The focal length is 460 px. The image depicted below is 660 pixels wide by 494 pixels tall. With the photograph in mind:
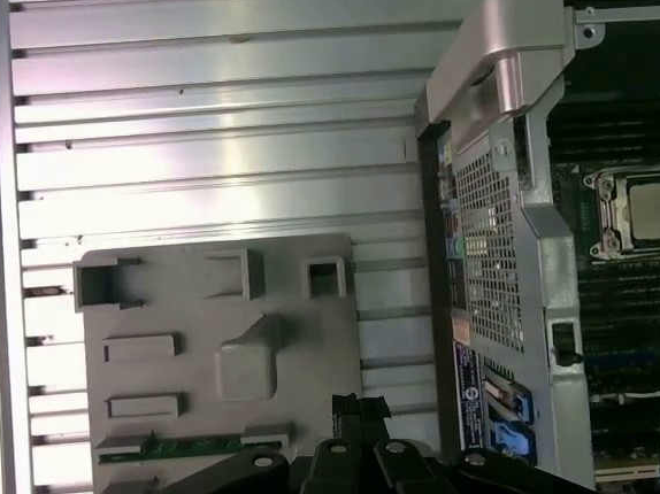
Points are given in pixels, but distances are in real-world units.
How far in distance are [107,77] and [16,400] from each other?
0.273m

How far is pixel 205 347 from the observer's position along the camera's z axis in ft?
1.182

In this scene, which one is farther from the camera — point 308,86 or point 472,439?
point 308,86

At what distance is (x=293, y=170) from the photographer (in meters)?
0.373

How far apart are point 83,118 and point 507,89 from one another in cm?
33.0

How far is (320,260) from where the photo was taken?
0.328 metres

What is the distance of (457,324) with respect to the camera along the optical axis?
339mm

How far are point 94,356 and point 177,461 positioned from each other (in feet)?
0.344

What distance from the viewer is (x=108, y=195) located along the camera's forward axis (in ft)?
1.218

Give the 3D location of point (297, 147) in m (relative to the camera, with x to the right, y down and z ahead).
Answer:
(-0.027, -0.082, 0.373)

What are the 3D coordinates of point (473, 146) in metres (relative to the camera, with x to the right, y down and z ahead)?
(0.089, -0.062, 0.280)

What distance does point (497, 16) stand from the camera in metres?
0.211

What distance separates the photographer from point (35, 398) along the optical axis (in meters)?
0.365

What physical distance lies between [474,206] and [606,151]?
0.153 meters

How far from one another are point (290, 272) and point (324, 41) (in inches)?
7.62

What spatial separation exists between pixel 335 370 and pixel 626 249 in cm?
24.8

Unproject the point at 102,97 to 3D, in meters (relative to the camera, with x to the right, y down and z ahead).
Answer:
(-0.188, -0.124, 0.372)

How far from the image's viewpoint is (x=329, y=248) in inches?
14.43

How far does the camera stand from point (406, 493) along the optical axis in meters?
0.094
